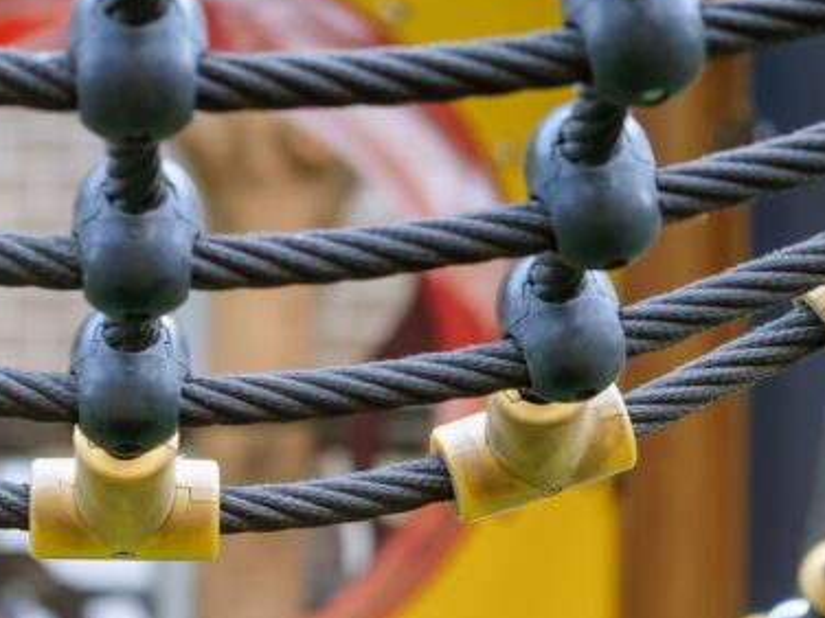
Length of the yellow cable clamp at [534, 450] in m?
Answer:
0.07 meters
